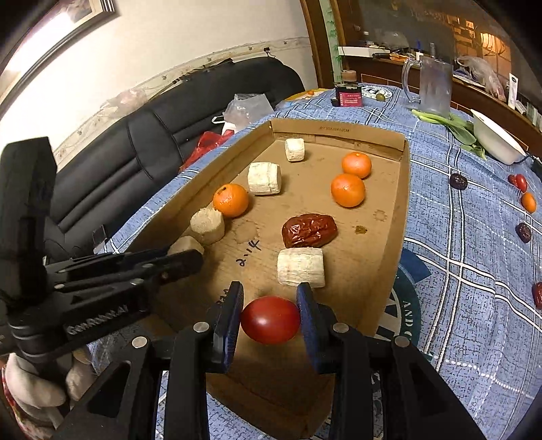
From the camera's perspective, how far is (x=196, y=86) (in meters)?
0.841

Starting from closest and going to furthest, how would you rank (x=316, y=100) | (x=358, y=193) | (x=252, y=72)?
(x=358, y=193)
(x=316, y=100)
(x=252, y=72)

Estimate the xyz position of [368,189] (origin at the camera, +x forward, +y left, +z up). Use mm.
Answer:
(198, -106, 46)

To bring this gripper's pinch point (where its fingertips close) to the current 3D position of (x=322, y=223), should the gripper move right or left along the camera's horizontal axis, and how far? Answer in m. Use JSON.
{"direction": "right", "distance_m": 0.041}

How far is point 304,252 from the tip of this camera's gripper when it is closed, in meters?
0.034

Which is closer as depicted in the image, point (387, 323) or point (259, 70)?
point (387, 323)

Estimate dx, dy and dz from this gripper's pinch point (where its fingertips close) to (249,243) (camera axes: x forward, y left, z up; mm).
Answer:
(56, 18, 28)

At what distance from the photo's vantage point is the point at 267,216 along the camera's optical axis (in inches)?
7.89

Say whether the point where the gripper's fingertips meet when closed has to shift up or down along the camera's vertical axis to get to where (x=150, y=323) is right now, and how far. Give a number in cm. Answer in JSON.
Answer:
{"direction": "down", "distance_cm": 3.0}

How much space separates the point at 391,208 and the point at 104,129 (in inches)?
48.93

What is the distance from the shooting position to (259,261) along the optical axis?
0.558 feet

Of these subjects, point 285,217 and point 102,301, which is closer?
point 102,301

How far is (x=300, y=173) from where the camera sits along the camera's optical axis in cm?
23.5

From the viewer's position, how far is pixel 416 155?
8.69 inches

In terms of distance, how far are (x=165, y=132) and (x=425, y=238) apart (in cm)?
106.1

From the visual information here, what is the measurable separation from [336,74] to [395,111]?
1184 millimetres

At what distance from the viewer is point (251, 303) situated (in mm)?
115

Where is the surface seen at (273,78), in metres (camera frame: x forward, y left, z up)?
(0.975, -0.036, 0.914)

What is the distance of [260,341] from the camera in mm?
107

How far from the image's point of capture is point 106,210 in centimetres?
79.9

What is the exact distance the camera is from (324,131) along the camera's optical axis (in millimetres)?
254

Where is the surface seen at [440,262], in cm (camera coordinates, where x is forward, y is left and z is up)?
(13.1, -14.7, -2.4)

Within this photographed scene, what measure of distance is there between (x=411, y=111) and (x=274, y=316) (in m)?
0.501

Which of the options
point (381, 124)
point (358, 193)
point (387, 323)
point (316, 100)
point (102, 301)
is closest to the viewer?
point (102, 301)

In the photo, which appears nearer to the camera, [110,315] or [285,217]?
[110,315]

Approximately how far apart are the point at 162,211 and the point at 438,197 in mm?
301

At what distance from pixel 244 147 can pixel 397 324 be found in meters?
0.265
